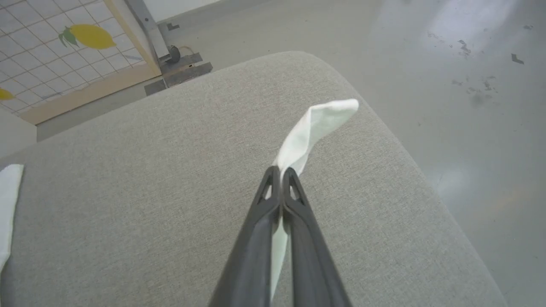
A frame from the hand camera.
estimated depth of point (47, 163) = 0.242 m
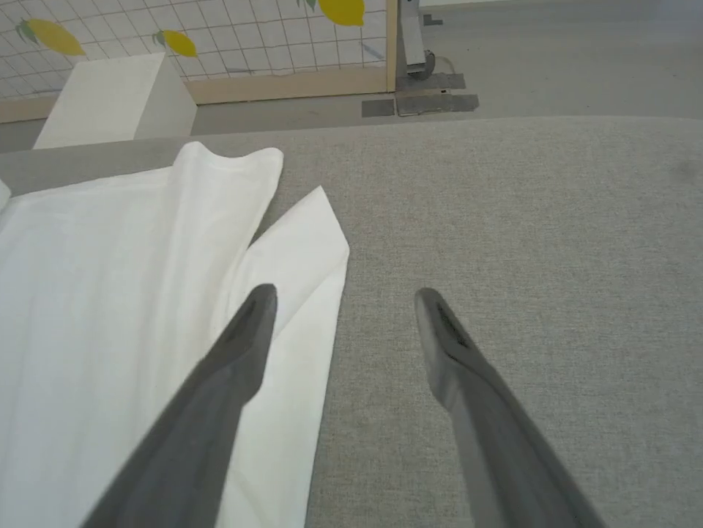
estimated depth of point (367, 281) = 0.236 m
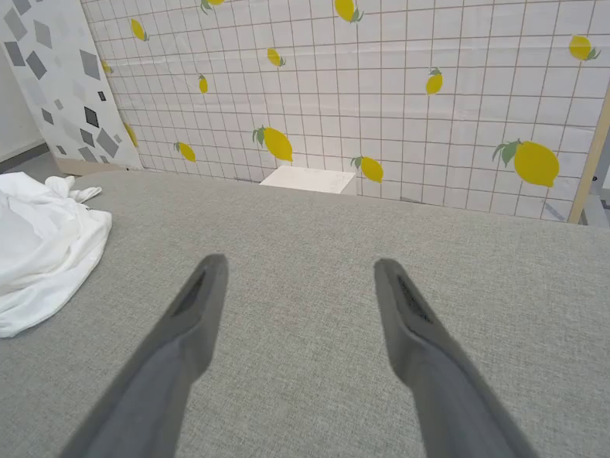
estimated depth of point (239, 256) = 0.324 m
